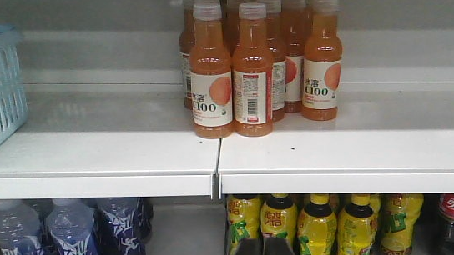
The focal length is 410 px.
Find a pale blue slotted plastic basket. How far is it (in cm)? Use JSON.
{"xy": [12, 109], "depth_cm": 64.5}
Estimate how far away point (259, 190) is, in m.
0.574
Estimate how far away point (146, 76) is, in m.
0.840
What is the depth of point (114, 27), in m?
0.799
